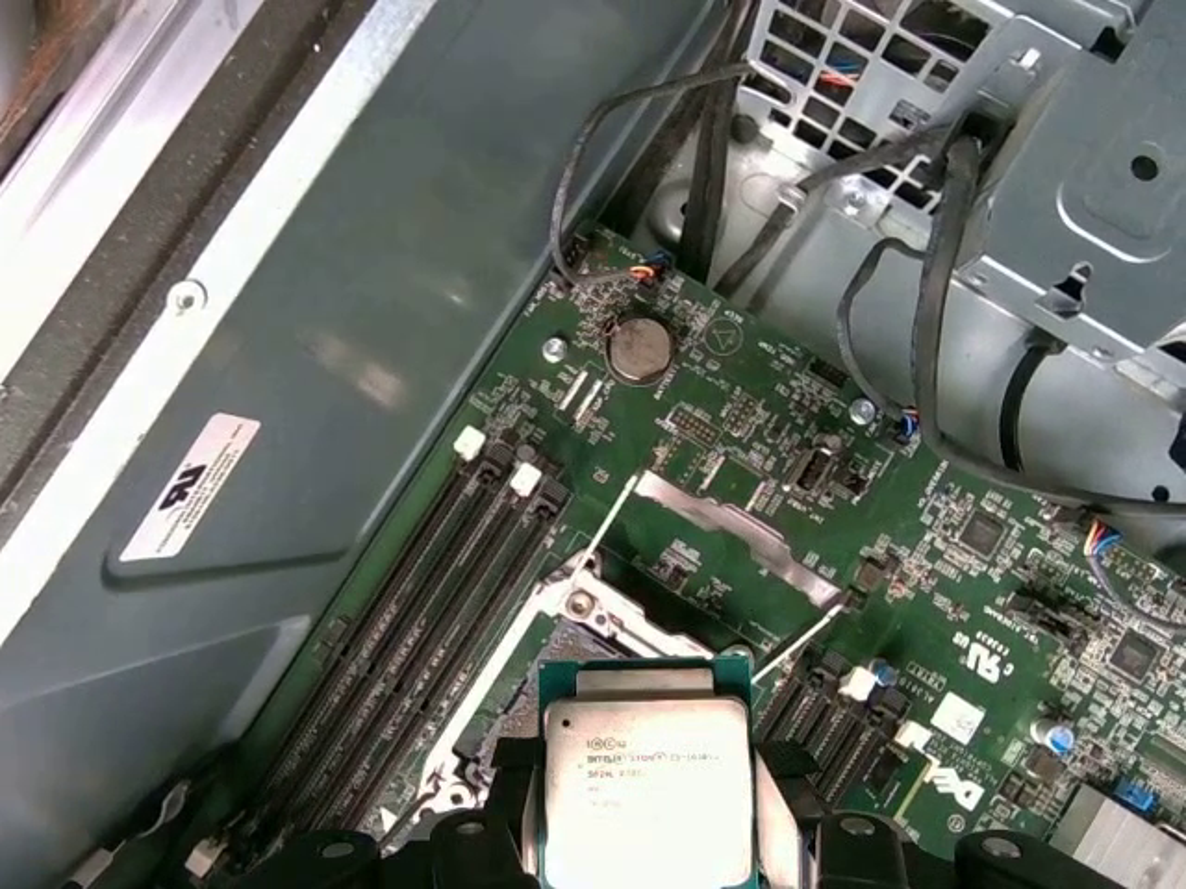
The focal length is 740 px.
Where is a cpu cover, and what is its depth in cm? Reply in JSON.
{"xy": [736, 530], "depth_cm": 23.3}
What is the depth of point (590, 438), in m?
0.237
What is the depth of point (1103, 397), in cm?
24.5
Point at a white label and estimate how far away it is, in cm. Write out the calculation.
Position in the image: (195, 486)
Edge pixels: (145, 560), (238, 417)
Size in the image = √((238 - 145)² + (560 - 417)²) = 171 px
Physical size ≈ 3.1 cm
Distance = focal length × physical size / size in the image = 740 × 3.1 / 171 = 13.4 cm
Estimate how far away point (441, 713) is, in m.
0.232
